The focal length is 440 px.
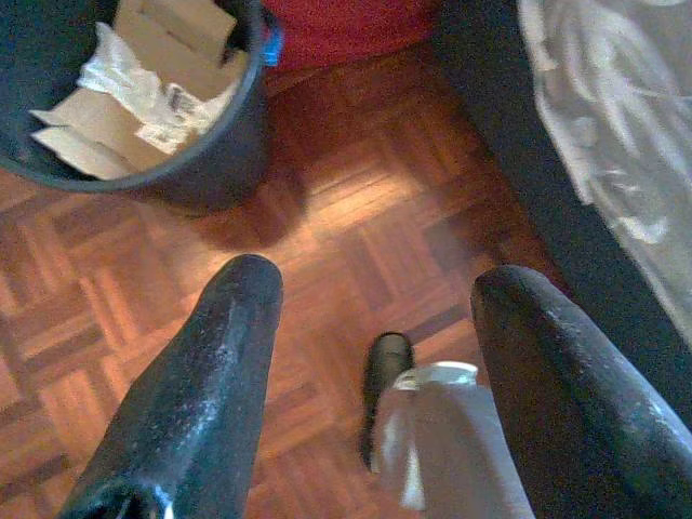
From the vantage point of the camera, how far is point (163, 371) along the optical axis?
62 millimetres

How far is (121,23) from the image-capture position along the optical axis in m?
0.478

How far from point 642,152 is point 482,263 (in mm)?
292

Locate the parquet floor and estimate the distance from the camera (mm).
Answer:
[357,227], 649 mm

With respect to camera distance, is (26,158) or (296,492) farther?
(296,492)

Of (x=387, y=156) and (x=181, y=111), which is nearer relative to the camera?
(x=181, y=111)

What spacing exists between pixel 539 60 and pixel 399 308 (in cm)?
36.2

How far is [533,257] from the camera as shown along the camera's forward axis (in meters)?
0.644

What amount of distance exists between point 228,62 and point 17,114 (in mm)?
217

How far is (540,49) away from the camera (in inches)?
16.78

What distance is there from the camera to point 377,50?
2.123 ft

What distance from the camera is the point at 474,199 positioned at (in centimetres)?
65.1

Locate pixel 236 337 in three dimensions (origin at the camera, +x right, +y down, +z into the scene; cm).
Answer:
(-1.8, 1.2, 6.7)

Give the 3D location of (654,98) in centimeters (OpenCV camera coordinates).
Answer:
(24.2, -12.8, 34.5)

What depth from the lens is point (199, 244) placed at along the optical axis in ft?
2.112

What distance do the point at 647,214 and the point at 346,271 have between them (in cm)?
37.6

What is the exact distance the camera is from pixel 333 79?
0.660m

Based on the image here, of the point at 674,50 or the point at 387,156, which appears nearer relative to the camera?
the point at 674,50
